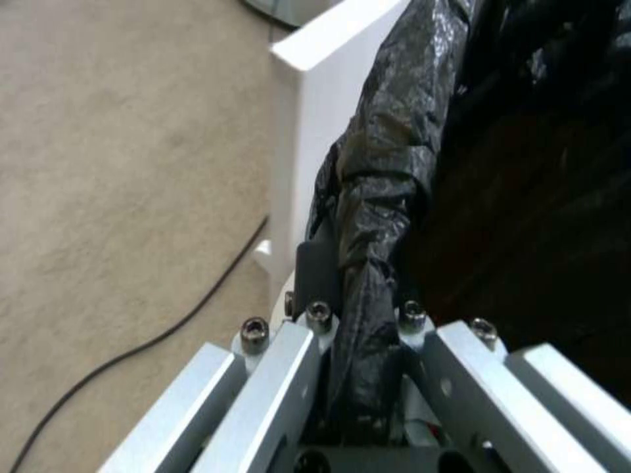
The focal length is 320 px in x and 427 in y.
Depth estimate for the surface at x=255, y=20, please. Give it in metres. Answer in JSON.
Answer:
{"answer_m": 1.070}
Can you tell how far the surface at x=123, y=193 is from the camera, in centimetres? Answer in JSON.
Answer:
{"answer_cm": 67.2}
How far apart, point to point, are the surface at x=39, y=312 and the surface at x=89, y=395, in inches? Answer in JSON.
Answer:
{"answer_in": 6.0}
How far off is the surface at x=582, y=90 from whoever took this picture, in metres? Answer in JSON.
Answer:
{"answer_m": 0.169}
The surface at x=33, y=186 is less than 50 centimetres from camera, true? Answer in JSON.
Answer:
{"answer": false}
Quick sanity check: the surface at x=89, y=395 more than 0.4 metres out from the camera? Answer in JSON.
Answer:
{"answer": true}
